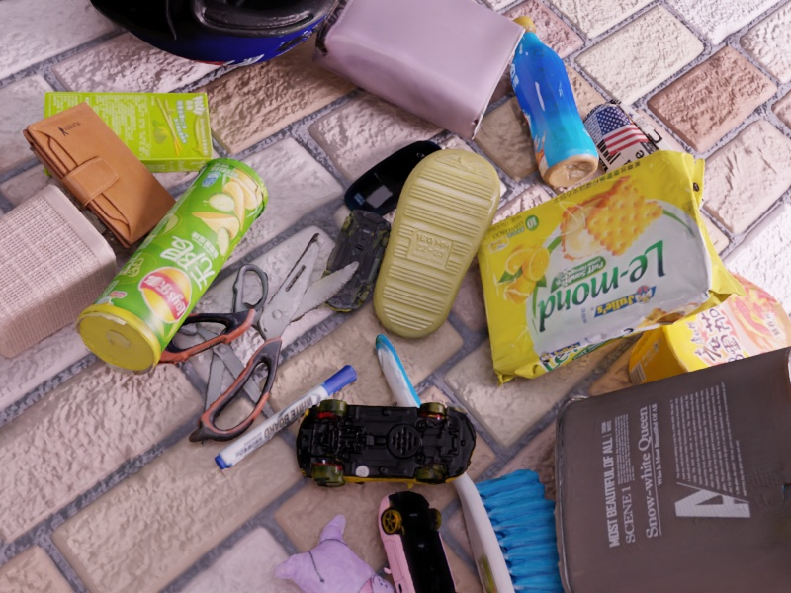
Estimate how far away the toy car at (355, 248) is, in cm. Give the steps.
Edge pixels: (370, 211), (338, 312)
Physical size parallel to the image plane ~ 10.3 cm
Size in pixels = sqrt((370 - 338)**2 + (312 - 211)**2) = 106 px
Focal length ~ 910 px
Depth = focal length * physical size / size in pixels = 910 * 10.3 / 106 = 88.4 cm
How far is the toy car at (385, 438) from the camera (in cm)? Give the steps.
Edge pixels: (295, 442), (475, 442)
Physical size parallel to the image plane ~ 15.2 cm
Size in pixels = 475 - 295 = 180 px
Depth = focal length * physical size / size in pixels = 910 * 15.2 / 180 = 76.8 cm
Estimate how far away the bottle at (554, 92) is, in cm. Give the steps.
Edge pixels: (519, 16), (576, 185)
Physical size parallel to the image plane ~ 20.2 cm
Size in pixels = sqrt((576 - 519)**2 + (185 - 16)**2) = 178 px
Depth = focal length * physical size / size in pixels = 910 * 20.2 / 178 = 103.3 cm
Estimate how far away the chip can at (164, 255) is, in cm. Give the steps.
Edge pixels: (257, 171), (99, 359)
Physical size parallel to the image plane ~ 21.5 cm
Size in pixels = sqrt((257 - 99)**2 + (359 - 171)**2) = 246 px
Depth = focal length * physical size / size in pixels = 910 * 21.5 / 246 = 79.5 cm
